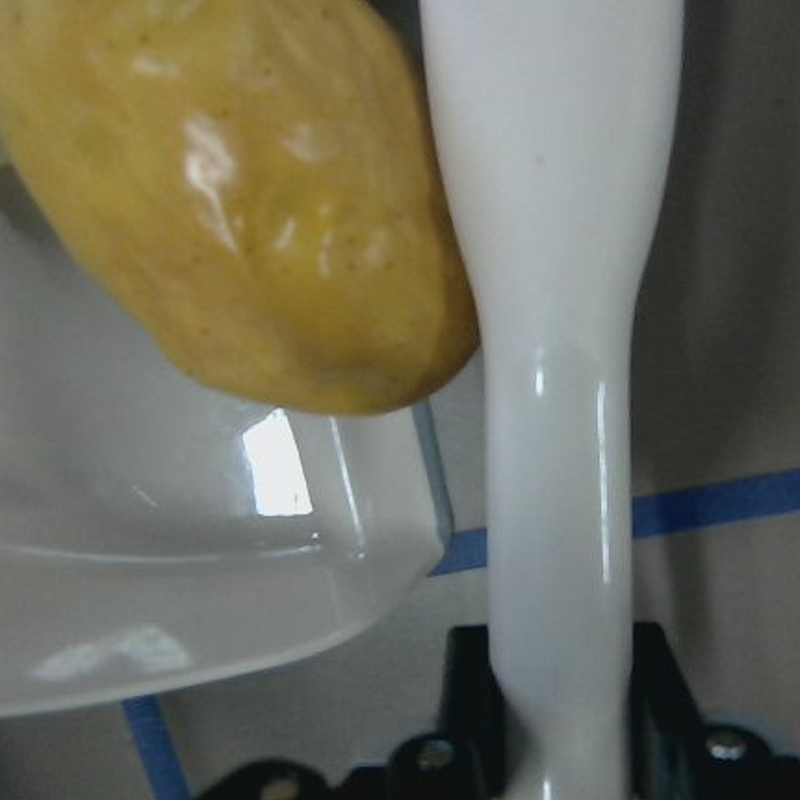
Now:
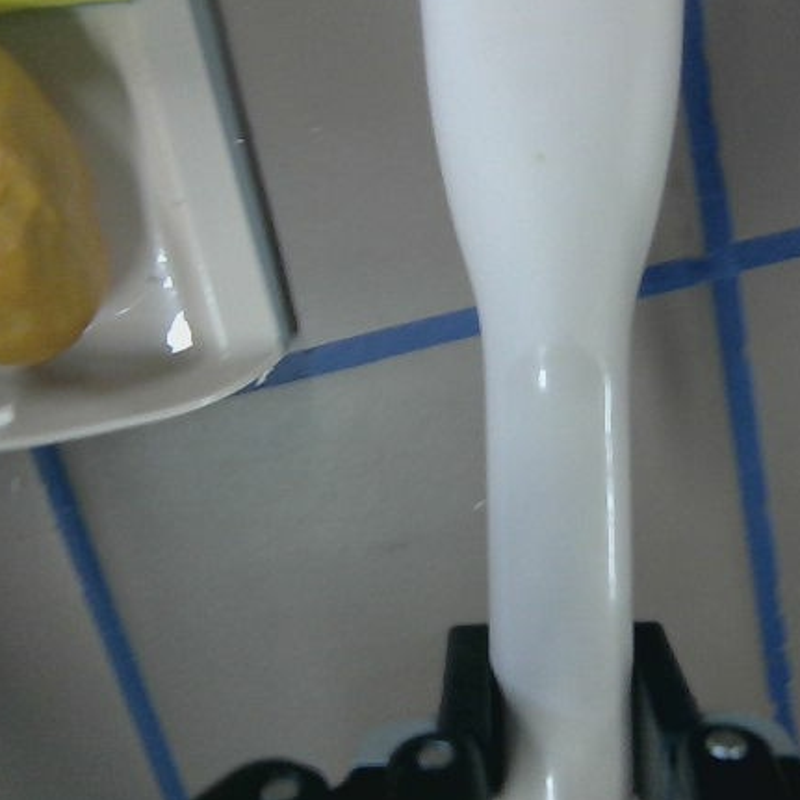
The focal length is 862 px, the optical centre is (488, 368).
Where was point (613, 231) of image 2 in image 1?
moved
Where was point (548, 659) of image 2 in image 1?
moved
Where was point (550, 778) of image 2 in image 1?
moved
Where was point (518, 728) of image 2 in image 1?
moved
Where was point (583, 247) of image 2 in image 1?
moved
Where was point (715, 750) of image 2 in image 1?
on the gripper
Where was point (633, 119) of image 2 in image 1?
moved
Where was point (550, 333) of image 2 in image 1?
moved
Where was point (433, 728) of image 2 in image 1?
on the gripper
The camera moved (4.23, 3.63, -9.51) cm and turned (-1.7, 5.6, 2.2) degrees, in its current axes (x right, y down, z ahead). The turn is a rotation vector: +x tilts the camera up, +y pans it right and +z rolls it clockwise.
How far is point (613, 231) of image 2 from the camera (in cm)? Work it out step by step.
Same point in image 1: it moved, so can't triangulate
Depth ≈ 12.9 cm
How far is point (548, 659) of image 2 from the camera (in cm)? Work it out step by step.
Same point in image 1: it moved, so can't triangulate
Depth ≈ 13.2 cm
